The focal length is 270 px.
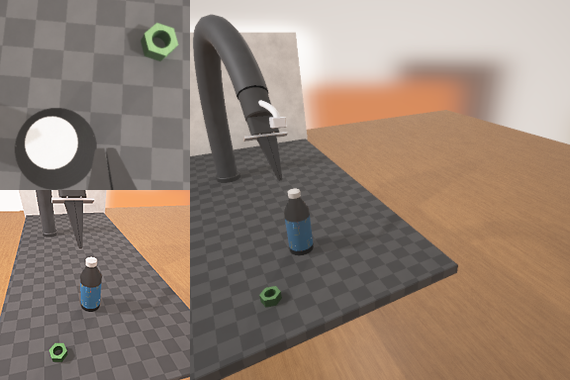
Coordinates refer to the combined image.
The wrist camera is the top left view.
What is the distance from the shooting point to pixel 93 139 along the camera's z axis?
205mm

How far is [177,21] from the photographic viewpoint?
14.96 inches

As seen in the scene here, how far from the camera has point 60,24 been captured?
0.363 meters

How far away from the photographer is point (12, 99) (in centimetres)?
33.3

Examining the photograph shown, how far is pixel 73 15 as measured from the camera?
368mm

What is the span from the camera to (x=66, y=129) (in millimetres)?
156

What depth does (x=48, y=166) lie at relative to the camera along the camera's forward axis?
0.491 ft

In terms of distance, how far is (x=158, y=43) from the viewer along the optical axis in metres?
0.369

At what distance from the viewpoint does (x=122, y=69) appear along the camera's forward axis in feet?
1.167
